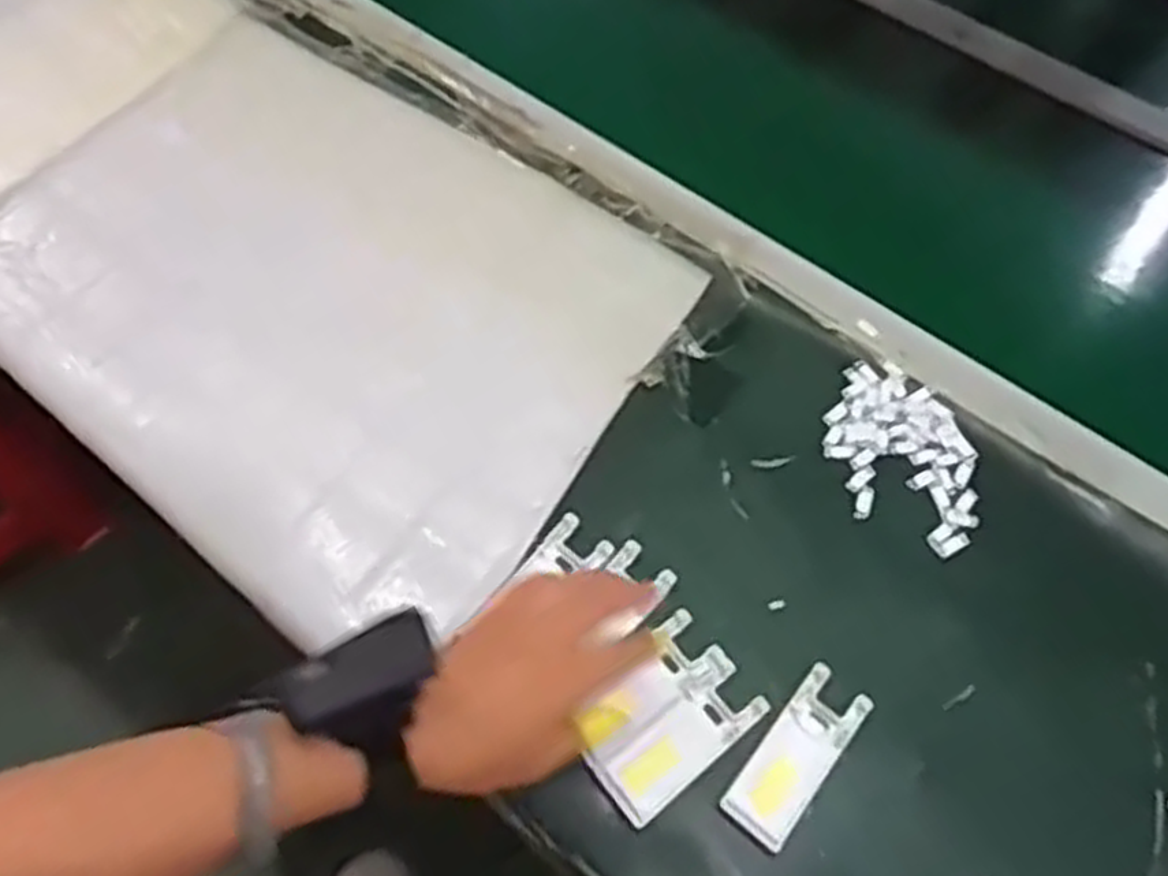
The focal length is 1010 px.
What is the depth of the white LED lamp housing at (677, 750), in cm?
59.4
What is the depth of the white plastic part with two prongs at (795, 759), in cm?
59.2
